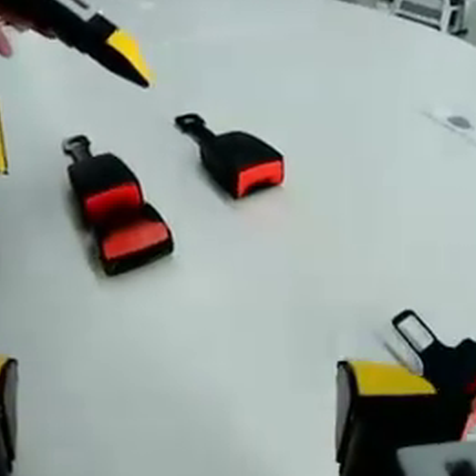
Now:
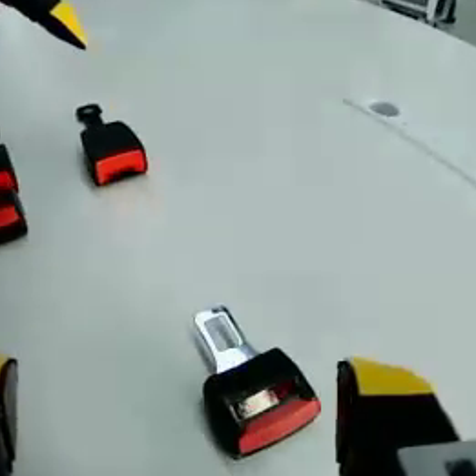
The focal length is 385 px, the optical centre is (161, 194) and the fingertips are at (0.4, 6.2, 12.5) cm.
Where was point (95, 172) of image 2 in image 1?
[233, 184]
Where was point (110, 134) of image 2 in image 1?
[239, 144]
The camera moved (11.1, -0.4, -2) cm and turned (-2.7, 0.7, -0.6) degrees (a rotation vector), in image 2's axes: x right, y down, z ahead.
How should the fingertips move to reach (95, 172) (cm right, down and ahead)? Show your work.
Match in image 1: (233, 184)
Lens distortion: small
With the camera's turn undone = (233, 184) rotated by (2.7, -0.7, 0.6) degrees = (228, 167)
Shift in x = 228 - 95 = 133 px
Pixels from centre = 228 - 161 = 67 px
Depth = (focal length · move right - pixels from centre · move ahead) / shift = (385 · 11.1 - 67 · (-2)) / 133 = (4273.5 - (-134)) / 133 = 4407.5 / 133 = 33.1 cm
Right of the camera = (x - centre x) · depth / focal length = (95 - 161) · 33.1 / 385 = -5.7 cm
Down from the camera = (y - centre y) · depth / focal length = (172 - 194) · 33.1 / 385 = -1.9 cm
Offset = (right, down, depth) - fingertips = (-5.7, -1.9, 33.1) - (0.4, 6.2, 12.5) = (-6.1, -8.1, 20.6) cm
Would the fingertips close on that exact spot? no
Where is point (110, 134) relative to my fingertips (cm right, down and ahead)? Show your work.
Match in image 1: (239, 144)
Lens distortion: small
With the camera's turn undone = (239, 144) rotated by (2.7, -0.7, 0.6) degrees = (235, 126)
Shift in x = 235 - 110 = 125 px
Pixels from centre = 235 - 161 = 74 px
Depth = (focal length · move right - pixels from centre · move ahead) / shift = (385 · 11.1 - 74 · (-2)) / 125 = (4273.5 - (-148)) / 125 = 4421.5 / 125 = 35.4 cm
Right of the camera = (x - centre x) · depth / focal length = (110 - 161) · 35.4 / 385 = -4.7 cm
Down from the camera = (y - centre y) · depth / focal length = (134 - 194) · 35.4 / 385 = -5.5 cm
Offset = (right, down, depth) - fingertips = (-4.7, -5.5, 35.4) - (0.4, 6.2, 12.5) = (-5.1, -11.7, 22.9) cm
Would the fingertips close on that exact spot? no
